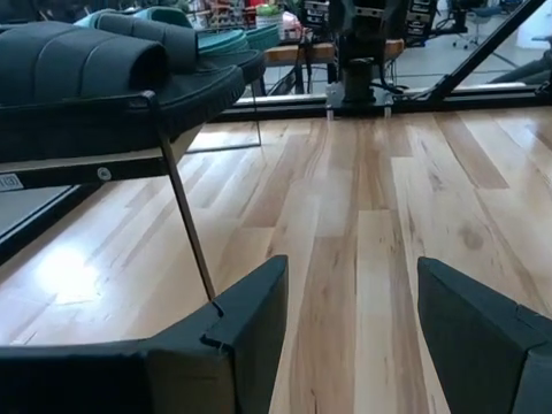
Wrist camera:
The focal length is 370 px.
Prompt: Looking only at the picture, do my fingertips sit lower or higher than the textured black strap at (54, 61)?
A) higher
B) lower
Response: B

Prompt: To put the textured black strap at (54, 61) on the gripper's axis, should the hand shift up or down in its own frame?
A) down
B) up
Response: B

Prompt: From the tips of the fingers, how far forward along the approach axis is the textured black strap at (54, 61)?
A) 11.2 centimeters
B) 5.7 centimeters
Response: A

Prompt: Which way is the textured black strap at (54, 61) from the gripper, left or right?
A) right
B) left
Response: B

